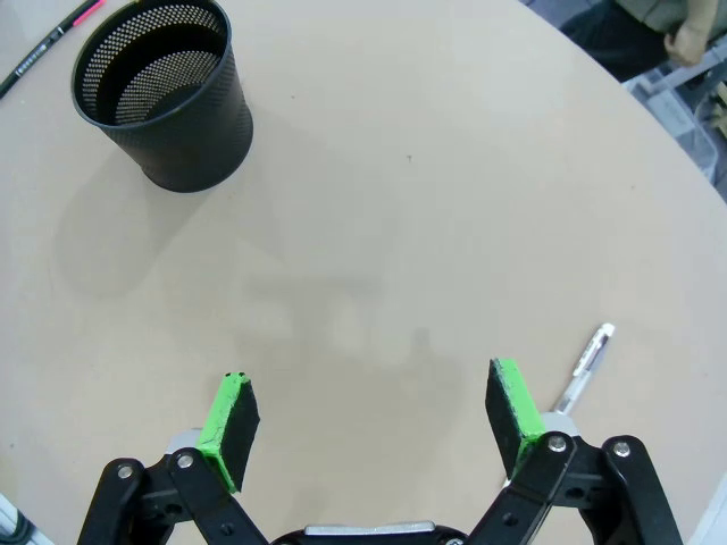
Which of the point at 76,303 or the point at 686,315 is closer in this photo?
the point at 76,303

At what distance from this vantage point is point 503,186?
10.59 inches

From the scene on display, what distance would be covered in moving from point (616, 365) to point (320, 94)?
0.956 feet

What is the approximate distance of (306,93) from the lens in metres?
0.26

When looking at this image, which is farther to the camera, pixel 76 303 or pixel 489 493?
pixel 489 493

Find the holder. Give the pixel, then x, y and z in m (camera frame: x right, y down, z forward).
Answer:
(172, 95), at (-0.129, -0.123, 0.237)

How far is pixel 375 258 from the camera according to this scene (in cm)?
25.2

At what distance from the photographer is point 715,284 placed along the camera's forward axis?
29.6 cm

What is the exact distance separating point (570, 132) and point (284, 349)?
0.871 ft

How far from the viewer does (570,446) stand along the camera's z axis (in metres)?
0.08

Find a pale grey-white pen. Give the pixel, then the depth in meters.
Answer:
[582,370], 0.265 meters

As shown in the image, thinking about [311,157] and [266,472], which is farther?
[311,157]

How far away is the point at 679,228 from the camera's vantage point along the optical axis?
293 millimetres

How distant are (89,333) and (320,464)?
0.17 meters

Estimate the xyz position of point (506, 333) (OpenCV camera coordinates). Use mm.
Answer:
(93, 35, 259)

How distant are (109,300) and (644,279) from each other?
391 millimetres

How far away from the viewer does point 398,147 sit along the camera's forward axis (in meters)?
0.26

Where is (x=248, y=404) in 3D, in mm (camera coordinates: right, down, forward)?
(-37, 40, 124)

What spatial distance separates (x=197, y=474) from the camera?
0.269 ft
